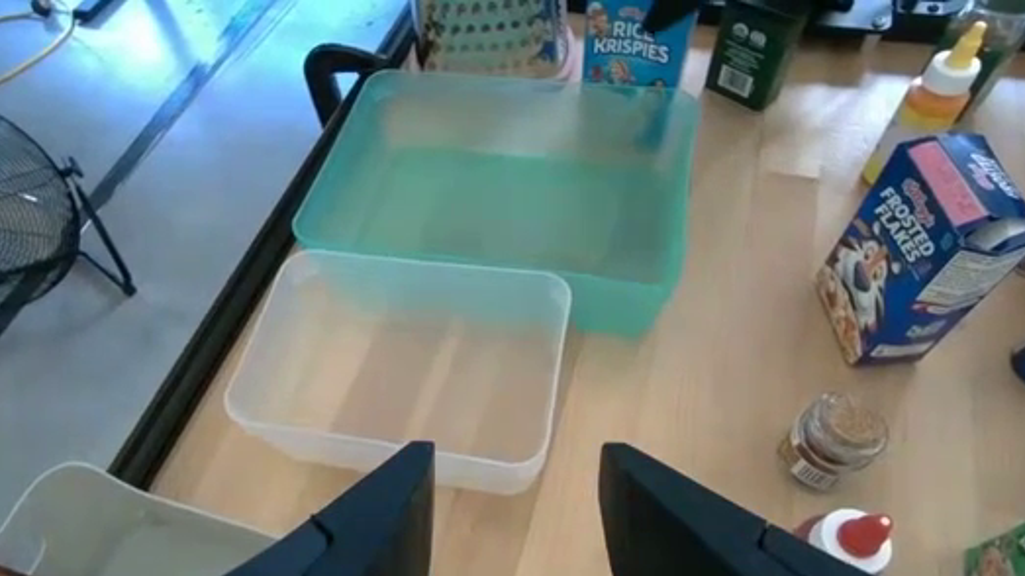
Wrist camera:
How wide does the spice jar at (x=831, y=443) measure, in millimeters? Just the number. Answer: 38
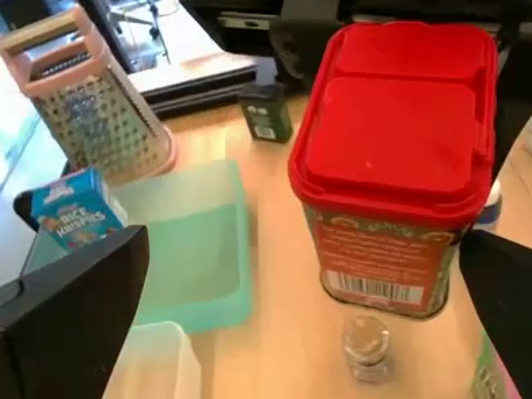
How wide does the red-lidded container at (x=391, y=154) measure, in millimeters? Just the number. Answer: 48
